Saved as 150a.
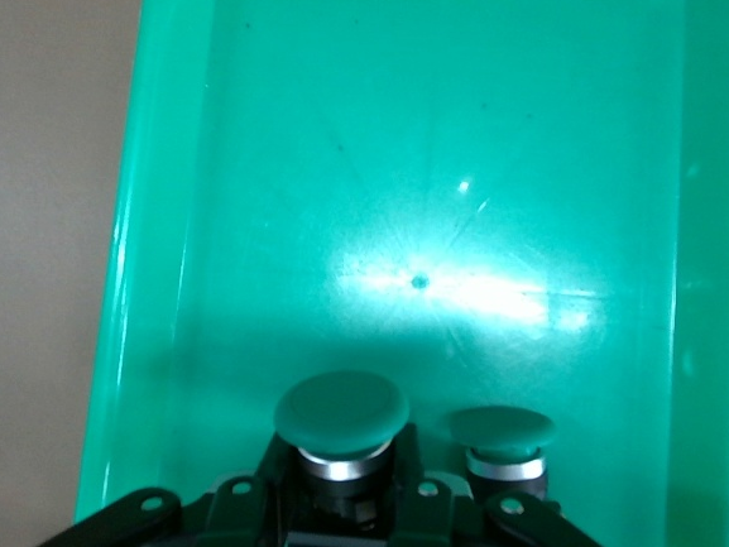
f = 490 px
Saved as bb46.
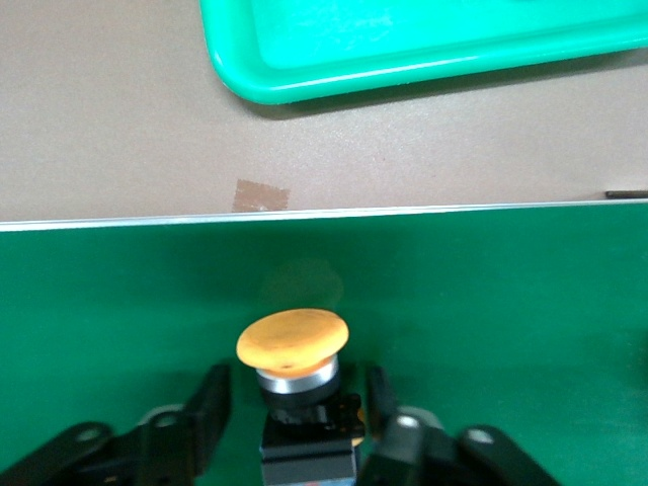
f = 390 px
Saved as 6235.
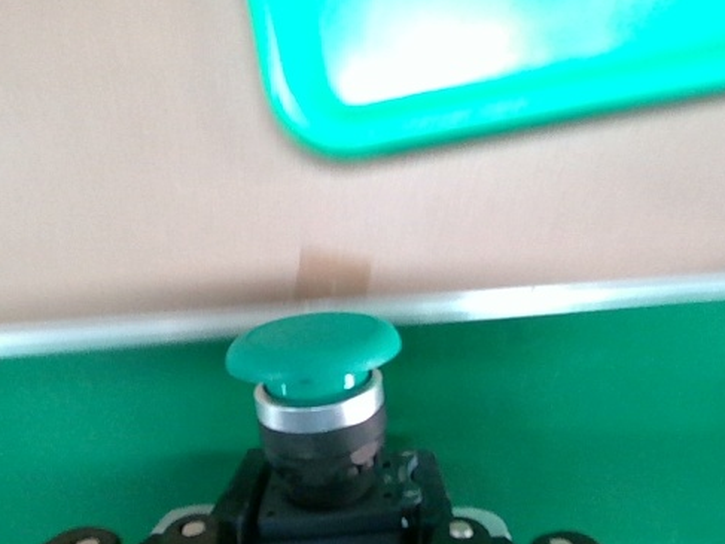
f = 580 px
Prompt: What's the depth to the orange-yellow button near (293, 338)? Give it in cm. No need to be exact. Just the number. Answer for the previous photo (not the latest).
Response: 14

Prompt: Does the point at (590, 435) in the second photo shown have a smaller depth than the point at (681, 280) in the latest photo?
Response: Yes.

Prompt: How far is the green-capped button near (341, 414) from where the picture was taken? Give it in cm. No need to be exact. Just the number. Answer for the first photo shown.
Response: 14

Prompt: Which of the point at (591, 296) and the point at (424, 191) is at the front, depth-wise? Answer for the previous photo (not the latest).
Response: point at (591, 296)

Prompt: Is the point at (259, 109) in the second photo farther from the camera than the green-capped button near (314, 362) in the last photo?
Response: Yes.

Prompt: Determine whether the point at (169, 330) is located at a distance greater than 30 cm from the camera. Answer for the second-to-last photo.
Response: No.

